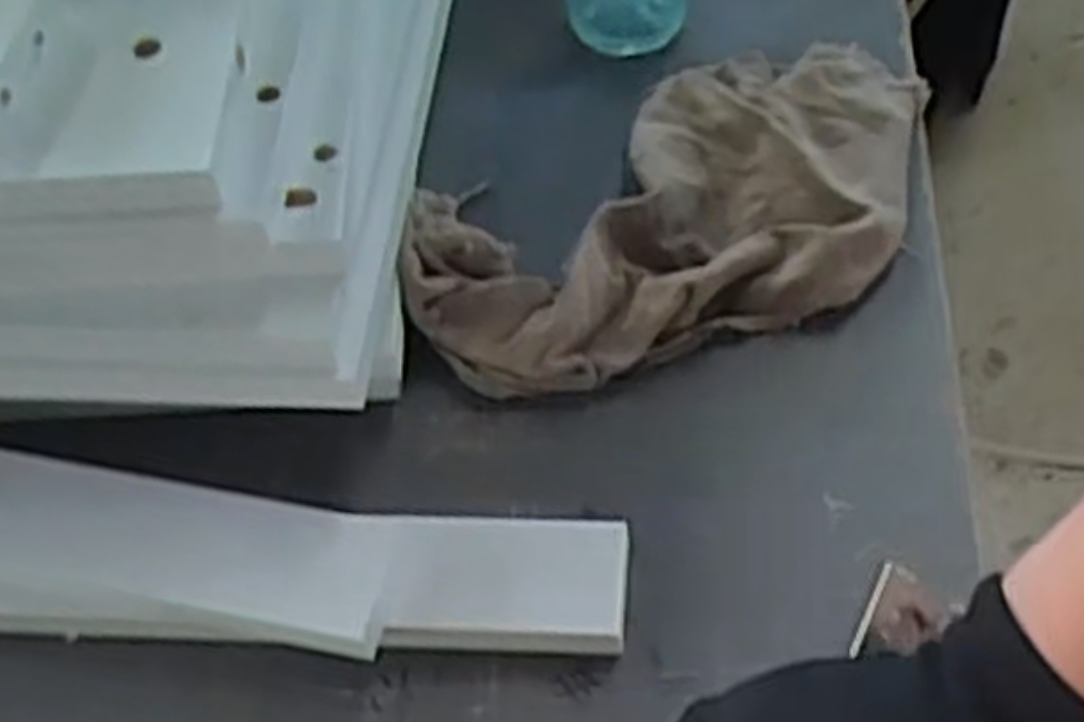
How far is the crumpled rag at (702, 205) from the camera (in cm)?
65.6
